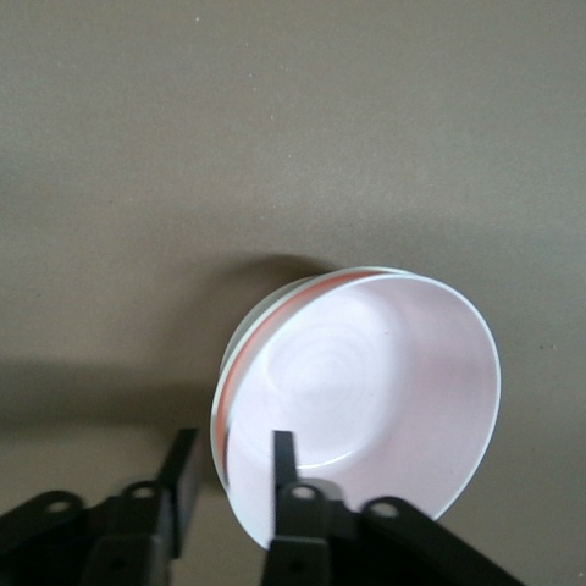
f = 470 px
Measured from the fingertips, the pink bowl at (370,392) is 80 mm away.
